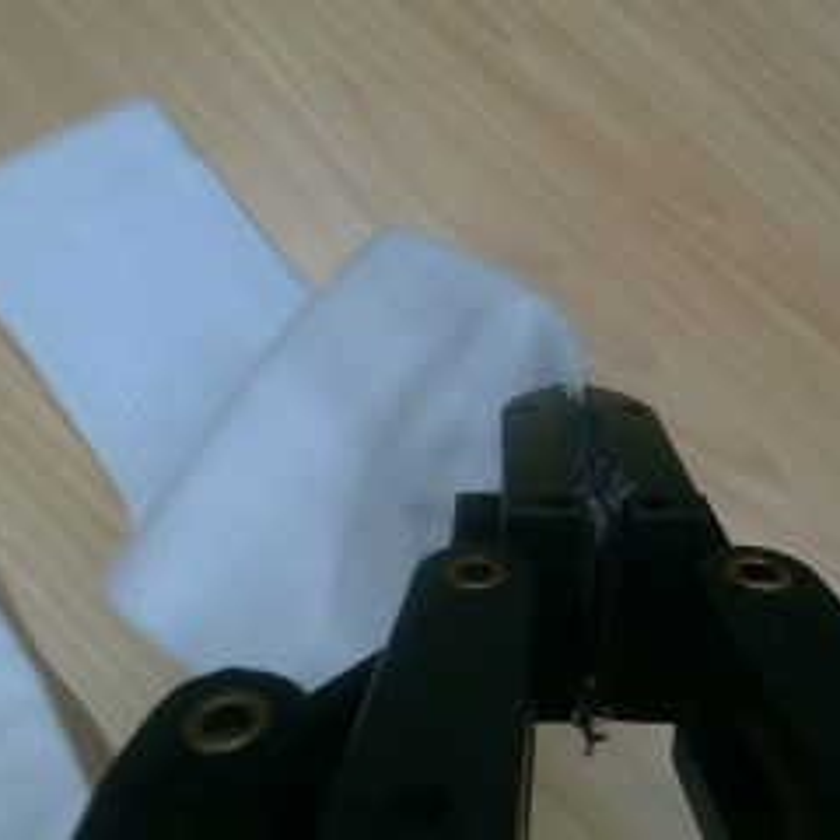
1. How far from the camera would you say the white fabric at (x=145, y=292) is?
Depth: 8.3 inches.
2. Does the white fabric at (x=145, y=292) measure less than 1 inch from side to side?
no
